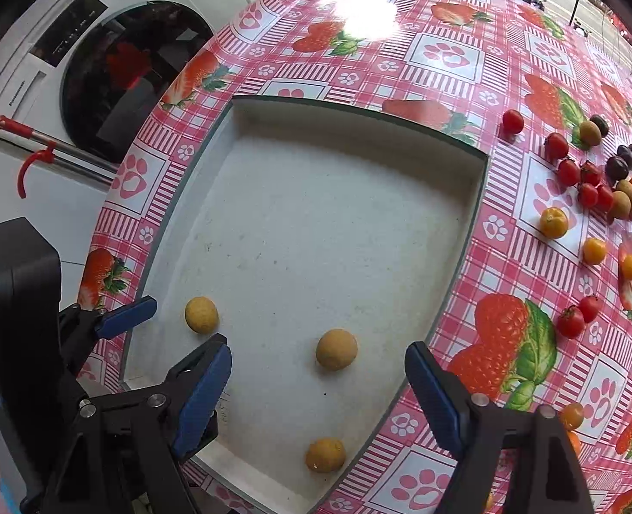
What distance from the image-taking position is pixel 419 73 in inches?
7.40

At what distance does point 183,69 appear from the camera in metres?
0.199

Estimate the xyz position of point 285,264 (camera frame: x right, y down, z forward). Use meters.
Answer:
(-0.022, 0.005, 0.187)

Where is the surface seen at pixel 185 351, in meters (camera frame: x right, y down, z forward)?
(-0.115, 0.081, 0.201)

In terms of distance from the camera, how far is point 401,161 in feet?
0.580

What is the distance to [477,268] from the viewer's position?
153mm

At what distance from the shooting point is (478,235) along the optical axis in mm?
156

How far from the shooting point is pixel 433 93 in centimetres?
18.2

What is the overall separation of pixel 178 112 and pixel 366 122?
20.0cm

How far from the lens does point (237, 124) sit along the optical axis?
212 mm

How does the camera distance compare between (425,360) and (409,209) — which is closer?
(425,360)

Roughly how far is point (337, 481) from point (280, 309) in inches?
4.95

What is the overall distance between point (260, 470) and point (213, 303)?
0.147 meters

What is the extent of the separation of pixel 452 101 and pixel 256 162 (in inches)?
6.97

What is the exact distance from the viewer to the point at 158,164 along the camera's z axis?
22.8 cm

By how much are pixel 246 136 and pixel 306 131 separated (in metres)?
0.058

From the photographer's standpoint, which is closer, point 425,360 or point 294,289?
point 425,360

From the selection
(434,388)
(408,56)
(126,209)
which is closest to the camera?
(434,388)

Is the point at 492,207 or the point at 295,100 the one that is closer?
the point at 492,207

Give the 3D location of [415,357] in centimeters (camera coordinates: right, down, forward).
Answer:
(4.1, 4.1, 9.8)

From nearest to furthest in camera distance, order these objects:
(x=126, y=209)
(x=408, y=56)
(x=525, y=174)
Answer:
1. (x=525, y=174)
2. (x=408, y=56)
3. (x=126, y=209)

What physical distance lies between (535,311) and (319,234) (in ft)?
0.545

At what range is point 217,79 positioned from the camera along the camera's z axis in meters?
0.234
